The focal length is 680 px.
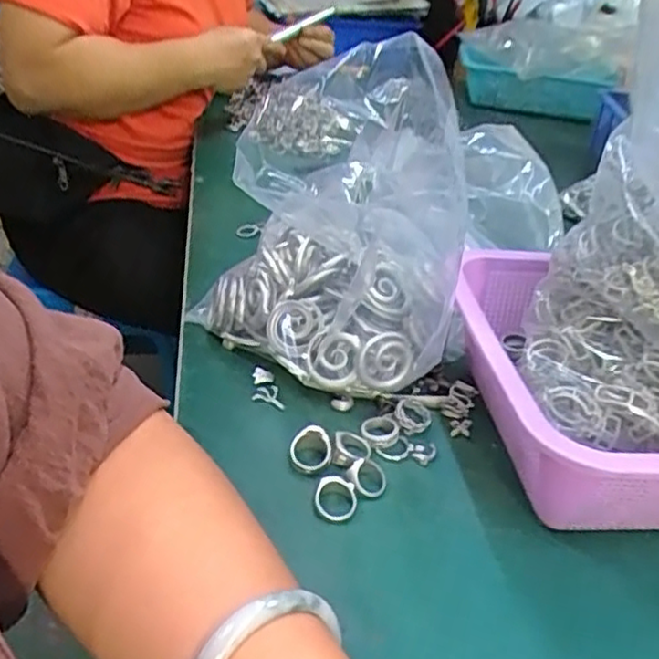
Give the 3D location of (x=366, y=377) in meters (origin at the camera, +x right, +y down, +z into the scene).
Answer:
(0.024, 0.031, 0.434)

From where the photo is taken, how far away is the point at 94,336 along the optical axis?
0.296 m

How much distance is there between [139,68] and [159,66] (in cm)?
2.2

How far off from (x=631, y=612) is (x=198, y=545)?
8.77 inches

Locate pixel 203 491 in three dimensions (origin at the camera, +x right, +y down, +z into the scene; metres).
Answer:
(-0.053, 0.069, 0.288)

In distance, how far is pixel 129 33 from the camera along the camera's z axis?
760mm

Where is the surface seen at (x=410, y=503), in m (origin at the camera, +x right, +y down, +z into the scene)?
(0.046, 0.098, 0.383)

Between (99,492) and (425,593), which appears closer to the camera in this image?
(99,492)

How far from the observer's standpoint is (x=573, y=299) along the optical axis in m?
0.401

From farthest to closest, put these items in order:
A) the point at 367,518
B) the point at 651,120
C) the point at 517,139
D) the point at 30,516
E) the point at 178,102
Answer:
1. the point at 178,102
2. the point at 517,139
3. the point at 651,120
4. the point at 367,518
5. the point at 30,516

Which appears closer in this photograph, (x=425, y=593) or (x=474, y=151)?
(x=425, y=593)

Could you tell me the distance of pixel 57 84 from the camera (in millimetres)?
744

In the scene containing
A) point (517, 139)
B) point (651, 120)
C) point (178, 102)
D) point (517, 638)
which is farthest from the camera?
point (178, 102)

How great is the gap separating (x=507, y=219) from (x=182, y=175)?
0.453 meters

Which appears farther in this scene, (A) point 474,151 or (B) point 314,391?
(A) point 474,151

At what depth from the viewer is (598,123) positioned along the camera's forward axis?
1.040m

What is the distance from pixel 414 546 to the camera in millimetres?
357

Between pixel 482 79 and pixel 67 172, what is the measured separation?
2.177 feet

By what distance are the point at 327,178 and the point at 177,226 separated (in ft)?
1.763

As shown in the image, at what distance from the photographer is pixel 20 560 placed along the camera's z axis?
10.19 inches

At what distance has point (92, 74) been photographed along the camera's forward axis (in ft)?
2.463

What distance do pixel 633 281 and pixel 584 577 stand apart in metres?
0.157

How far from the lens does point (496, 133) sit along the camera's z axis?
2.225 feet
